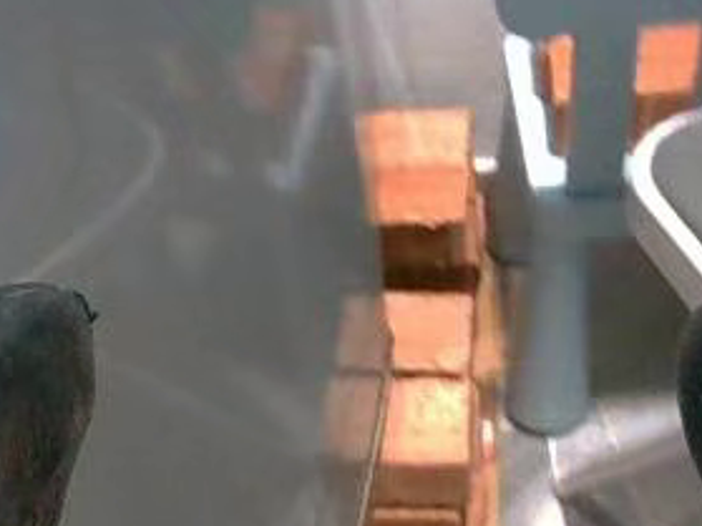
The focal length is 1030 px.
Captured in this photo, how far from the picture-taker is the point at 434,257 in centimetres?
98.2

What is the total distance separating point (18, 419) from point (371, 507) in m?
0.758

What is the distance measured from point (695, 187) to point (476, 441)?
1.045 feet

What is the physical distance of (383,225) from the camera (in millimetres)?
961

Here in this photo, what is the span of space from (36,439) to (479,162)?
106.4 centimetres

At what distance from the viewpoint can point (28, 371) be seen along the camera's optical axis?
83mm

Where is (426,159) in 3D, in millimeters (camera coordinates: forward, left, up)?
(1013, -72, 100)

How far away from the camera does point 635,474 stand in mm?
924

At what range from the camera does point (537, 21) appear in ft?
2.289

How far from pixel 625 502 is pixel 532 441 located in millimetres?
102

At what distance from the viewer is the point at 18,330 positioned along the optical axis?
3.35 inches

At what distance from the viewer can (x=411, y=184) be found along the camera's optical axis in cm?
98.9

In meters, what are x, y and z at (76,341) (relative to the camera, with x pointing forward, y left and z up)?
(0.099, 0.027, -0.008)

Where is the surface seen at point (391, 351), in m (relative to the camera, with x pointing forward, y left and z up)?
(0.852, -0.031, -0.074)

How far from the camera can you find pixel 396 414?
2.650 ft

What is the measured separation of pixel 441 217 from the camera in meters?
0.953
